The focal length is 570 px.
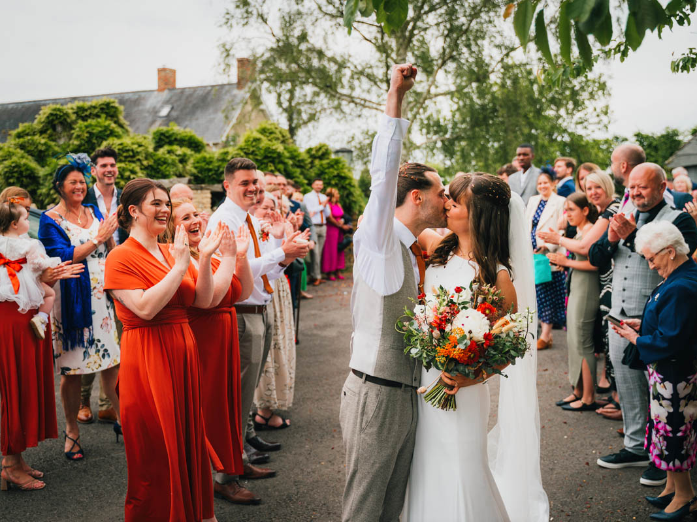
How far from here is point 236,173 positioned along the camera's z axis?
4.69 meters

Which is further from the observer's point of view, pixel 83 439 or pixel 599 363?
pixel 599 363

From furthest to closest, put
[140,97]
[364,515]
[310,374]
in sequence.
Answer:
[140,97] → [310,374] → [364,515]

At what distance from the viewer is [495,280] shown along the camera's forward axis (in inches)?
117

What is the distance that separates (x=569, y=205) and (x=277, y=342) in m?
3.47

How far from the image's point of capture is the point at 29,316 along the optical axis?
183 inches

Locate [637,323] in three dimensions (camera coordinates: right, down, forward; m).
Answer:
(2.11, 0.46, 4.14)

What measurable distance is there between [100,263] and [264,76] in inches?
637

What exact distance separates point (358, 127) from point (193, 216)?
17871 mm

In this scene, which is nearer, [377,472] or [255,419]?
[377,472]

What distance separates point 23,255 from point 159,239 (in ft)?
3.77

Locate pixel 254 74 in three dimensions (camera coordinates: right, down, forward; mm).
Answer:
(-3327, -6602, 20306)

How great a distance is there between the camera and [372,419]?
8.69 feet

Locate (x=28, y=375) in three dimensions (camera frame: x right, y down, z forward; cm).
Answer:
(-252, 90, 456)

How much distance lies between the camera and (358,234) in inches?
101

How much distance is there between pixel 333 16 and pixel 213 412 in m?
18.3

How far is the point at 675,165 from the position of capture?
61.6 feet

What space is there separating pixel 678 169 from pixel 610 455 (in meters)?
9.50

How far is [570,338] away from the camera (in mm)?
5912

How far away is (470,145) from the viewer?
69.6ft

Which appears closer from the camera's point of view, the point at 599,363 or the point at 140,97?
the point at 599,363

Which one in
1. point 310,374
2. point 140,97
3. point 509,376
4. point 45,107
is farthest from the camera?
point 140,97

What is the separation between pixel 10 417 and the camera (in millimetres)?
4392
